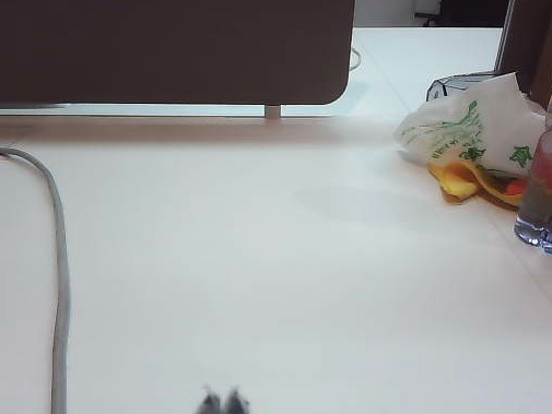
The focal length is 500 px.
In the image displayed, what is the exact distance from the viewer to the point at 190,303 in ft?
1.147

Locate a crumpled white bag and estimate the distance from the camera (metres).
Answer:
(468,131), 0.494 metres

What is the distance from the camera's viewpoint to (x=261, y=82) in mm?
647

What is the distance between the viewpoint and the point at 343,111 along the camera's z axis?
28.23 inches

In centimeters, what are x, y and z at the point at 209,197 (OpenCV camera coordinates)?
(-6.6, -1.0, 48.9)

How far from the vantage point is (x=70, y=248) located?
1.337 feet

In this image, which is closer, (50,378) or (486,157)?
(50,378)

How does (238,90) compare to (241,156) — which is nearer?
(241,156)

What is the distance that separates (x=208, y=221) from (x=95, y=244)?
9.8cm

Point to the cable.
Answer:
(62, 280)

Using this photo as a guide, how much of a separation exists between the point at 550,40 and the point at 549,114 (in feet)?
0.991

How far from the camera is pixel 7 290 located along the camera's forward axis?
1.185 feet

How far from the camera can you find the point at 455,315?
1.124 ft

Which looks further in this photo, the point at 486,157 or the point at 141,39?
the point at 141,39

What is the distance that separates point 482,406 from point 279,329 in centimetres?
12.6

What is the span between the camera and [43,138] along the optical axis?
2.035 ft

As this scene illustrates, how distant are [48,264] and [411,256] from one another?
28.8 cm

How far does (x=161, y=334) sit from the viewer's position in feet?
1.056

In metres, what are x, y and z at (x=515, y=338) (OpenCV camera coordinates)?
(0.154, 0.085, 0.324)
